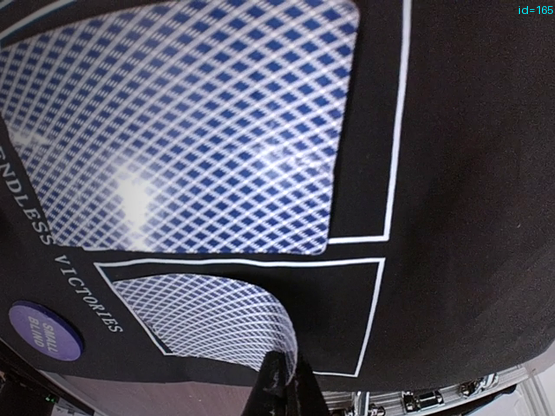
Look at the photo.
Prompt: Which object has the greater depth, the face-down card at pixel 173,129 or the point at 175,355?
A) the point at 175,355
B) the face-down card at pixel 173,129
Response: A

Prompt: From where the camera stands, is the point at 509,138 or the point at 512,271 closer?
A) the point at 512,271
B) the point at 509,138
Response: B

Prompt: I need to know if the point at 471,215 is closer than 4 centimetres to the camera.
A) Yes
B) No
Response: B

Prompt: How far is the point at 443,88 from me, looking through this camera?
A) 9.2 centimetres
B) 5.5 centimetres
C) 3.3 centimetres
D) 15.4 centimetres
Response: B

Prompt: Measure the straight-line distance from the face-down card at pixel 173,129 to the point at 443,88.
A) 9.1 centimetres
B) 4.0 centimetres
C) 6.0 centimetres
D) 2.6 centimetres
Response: C

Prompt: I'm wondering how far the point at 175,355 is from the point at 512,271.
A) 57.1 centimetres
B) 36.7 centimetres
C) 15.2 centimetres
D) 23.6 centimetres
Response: C

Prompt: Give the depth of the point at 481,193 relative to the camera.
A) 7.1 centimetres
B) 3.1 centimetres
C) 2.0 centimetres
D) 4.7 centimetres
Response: A

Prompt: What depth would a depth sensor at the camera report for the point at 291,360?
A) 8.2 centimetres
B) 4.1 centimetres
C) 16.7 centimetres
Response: A

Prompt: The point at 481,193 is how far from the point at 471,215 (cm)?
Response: 0.8 centimetres

